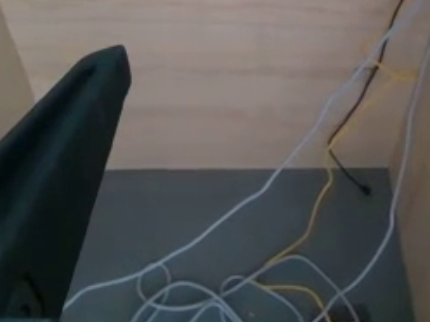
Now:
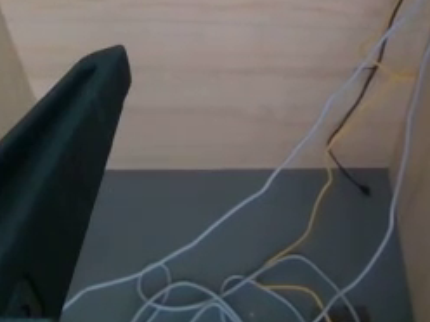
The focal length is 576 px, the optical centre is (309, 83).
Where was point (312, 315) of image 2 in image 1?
[312, 315]
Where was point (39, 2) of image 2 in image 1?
[39, 1]
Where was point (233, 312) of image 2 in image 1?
[232, 312]
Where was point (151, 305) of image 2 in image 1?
[151, 305]
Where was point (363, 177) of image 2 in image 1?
[363, 177]
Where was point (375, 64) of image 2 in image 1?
[376, 65]
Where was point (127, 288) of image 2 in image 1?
[126, 288]
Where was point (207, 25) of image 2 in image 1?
[207, 24]
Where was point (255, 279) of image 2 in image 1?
[255, 279]
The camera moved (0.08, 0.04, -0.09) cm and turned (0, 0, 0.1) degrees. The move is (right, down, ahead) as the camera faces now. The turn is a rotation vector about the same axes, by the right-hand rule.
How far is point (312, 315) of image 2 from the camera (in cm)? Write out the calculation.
Match in image 1: (312, 315)
Lens distortion: small
Corrected for the turn = (312, 315) rotated by (0, 0, -0.1) degrees = (312, 315)
Shift in x = 312 - 312 = 0 px, too small to triangulate
Depth by eye ≈ 110.0 cm
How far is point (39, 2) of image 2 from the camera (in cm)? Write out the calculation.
Match in image 1: (39, 1)
Lens distortion: small
Corrected for the turn = (39, 1) rotated by (0, 0, -0.1) degrees = (39, 1)
Shift in y = 1 - 2 = -1 px, too small to triangulate
Depth by eye ≈ 93.5 cm
